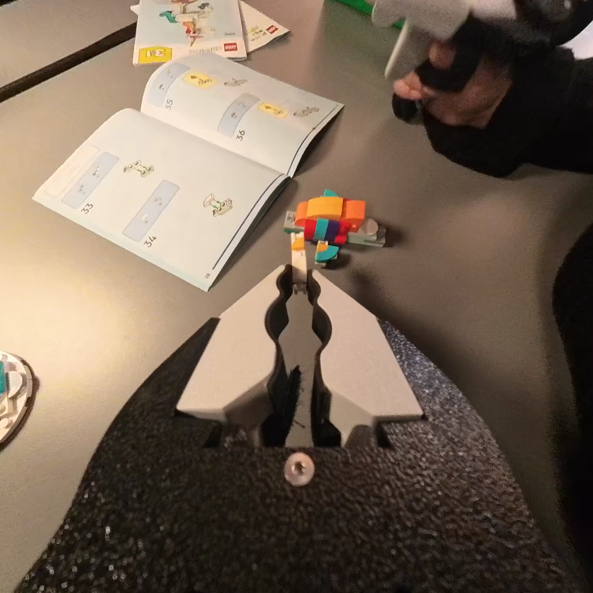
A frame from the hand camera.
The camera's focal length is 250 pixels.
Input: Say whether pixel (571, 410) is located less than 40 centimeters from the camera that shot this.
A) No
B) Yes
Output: B
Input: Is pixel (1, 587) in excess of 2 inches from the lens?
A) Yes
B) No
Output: A
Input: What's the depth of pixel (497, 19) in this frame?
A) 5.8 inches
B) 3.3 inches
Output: A
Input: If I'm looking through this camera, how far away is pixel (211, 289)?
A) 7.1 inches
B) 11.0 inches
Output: A
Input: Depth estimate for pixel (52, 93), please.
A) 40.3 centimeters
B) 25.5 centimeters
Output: B
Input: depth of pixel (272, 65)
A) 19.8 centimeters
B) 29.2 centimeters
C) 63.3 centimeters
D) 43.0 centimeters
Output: B
